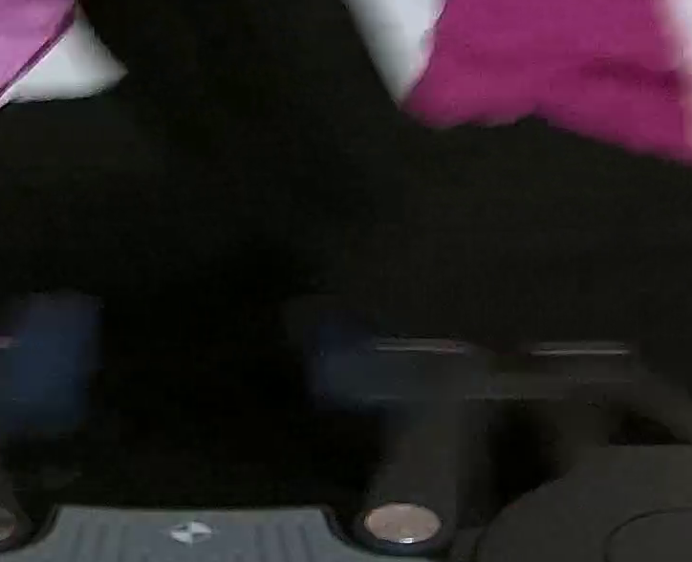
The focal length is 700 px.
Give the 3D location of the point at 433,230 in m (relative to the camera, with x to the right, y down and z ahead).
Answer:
(0.039, -0.021, 0.318)

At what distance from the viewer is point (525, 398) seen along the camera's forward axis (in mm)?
87

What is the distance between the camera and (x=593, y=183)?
337 millimetres

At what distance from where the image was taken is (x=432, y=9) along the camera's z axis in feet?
1.722

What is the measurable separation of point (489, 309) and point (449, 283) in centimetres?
2.1

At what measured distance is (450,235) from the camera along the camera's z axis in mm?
315

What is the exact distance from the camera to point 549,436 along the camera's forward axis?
0.259 feet

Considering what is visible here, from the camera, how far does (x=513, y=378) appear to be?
0.299ft

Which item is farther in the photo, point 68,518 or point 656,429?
point 656,429

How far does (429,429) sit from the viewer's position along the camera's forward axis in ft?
0.260

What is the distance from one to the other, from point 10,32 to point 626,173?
0.500 meters

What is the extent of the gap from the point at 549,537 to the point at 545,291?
0.763 ft

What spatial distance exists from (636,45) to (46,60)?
1.461 feet

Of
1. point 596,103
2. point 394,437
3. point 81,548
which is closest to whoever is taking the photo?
point 81,548

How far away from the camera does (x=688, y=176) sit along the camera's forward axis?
32.6 centimetres

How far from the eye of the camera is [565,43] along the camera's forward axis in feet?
1.535

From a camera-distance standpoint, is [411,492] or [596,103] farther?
[596,103]

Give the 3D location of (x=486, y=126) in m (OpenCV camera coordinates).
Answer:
(0.079, -0.082, 0.388)

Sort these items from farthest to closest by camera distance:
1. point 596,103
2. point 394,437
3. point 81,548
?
point 596,103 → point 394,437 → point 81,548

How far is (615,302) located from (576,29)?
29.0cm

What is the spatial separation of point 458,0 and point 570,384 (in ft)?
1.636

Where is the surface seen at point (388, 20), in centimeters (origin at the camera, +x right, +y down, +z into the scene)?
(3.6, -19.3, 51.7)
